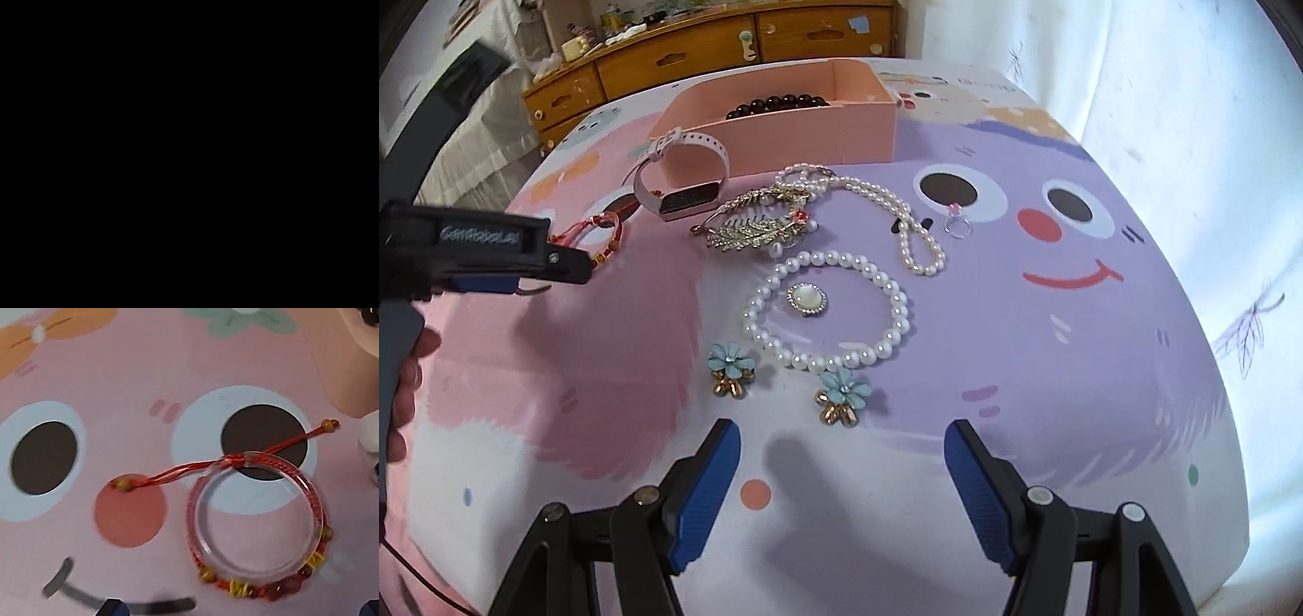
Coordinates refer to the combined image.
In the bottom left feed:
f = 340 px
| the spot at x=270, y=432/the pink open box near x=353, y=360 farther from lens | the spot at x=270, y=432 |
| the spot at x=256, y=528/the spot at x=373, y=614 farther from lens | the spot at x=256, y=528 |
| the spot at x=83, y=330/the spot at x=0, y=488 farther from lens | the spot at x=83, y=330 |
